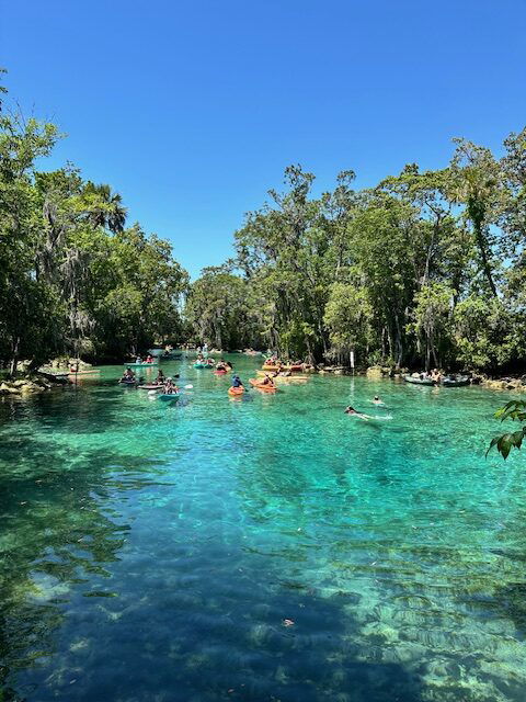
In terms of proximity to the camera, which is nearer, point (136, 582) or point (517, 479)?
point (136, 582)

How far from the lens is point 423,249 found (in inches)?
1769

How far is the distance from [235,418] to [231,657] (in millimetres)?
18414

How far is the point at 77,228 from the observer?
160 feet

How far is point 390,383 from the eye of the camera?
131ft

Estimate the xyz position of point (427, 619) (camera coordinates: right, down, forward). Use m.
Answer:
(2.30, 3.74, 6.90)

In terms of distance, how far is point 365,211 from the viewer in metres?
44.9

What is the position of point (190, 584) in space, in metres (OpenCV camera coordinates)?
(-1.15, 3.69, 7.82)

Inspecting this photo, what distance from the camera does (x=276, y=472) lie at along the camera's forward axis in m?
14.9

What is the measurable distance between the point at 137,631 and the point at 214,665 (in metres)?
1.24

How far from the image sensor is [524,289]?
36.0 metres

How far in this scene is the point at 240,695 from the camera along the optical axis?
530 centimetres

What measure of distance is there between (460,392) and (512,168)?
1672 centimetres

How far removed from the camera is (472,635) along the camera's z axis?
6.47 metres

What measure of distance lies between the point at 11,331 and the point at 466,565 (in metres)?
28.6

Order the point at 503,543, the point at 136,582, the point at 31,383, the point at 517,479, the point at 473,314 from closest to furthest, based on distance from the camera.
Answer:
1. the point at 136,582
2. the point at 503,543
3. the point at 517,479
4. the point at 31,383
5. the point at 473,314

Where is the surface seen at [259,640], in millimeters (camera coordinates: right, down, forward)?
(-49, 3711, 6344)

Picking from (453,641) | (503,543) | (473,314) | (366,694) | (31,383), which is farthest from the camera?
(473,314)

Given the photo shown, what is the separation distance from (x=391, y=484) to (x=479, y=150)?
34.0 m

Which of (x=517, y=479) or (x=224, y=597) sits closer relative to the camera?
(x=224, y=597)

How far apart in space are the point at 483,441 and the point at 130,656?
17.0m

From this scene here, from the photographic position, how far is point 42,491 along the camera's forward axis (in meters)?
12.4

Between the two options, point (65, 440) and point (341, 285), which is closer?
point (65, 440)
